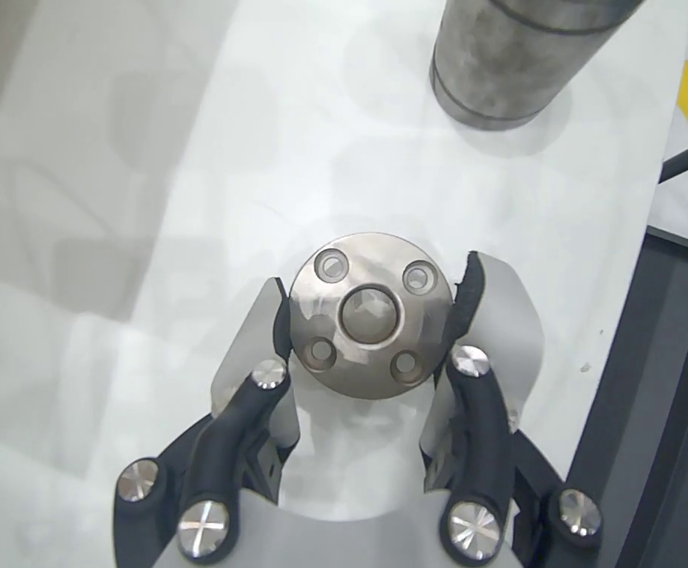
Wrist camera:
Q: What depth would a depth sensor at the camera report for the upright sleeve located at <547, 13> (m)?
A: ~0.08 meters
Q: Estimate the distance between the camera and the round metal flange located at <370, 343>. Answer in m.
A: ~0.11 meters
Q: Point <606, 91> nearer to the lens than point <397, 563>? True or false?
A: false
Q: Quick one: depth of point <89, 222> (m)?
A: ~0.16 meters
Q: the depth at point <114, 49> (m)?
A: ~0.16 meters
Q: Is point <642, 451> at less than 0.5 meters from the camera? True or false?
A: false
Q: Relative to the camera, is point <668, 99> nearer than point <8, 49>? True or false?
A: true
